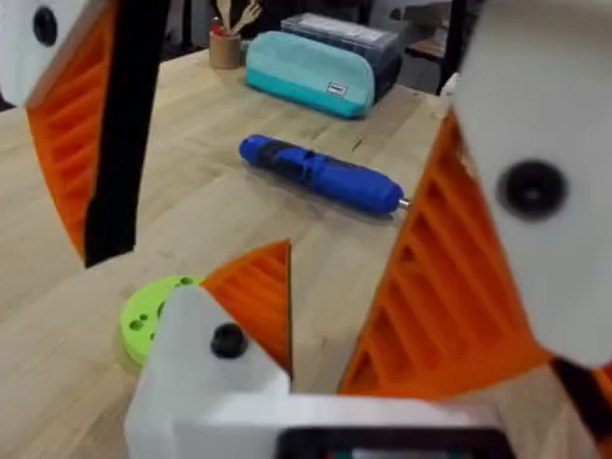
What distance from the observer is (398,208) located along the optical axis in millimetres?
556

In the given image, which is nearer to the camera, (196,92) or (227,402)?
(227,402)

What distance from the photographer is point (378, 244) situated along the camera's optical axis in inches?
19.33

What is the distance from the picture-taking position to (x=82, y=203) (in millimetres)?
142

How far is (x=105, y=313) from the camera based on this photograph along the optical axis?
356 mm

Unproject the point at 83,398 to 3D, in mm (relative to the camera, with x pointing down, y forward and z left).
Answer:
(110, 296, 145)

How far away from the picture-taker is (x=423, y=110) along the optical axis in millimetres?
859

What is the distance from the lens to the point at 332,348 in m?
0.36

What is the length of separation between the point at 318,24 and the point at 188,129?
332 millimetres

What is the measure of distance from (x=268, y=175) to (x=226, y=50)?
1.331ft

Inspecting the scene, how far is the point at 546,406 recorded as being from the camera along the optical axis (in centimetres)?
35.2

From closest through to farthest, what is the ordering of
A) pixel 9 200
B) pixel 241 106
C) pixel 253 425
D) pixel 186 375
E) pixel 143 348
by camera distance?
pixel 253 425
pixel 186 375
pixel 143 348
pixel 9 200
pixel 241 106

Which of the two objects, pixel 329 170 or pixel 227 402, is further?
pixel 329 170

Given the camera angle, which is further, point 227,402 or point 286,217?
point 286,217

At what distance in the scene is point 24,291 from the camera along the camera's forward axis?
14.21 inches

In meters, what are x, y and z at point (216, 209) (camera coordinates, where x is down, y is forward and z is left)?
(-0.021, 0.495, 0.097)

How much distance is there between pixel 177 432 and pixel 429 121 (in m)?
0.77

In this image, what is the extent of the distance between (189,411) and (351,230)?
15.20 inches

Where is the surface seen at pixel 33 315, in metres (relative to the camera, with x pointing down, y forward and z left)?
(0.065, 0.343, 0.206)

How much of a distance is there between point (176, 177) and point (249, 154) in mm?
93

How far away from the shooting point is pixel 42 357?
0.32 metres

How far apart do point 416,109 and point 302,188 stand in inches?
15.76

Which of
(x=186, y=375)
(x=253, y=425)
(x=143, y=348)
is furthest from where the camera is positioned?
(x=143, y=348)
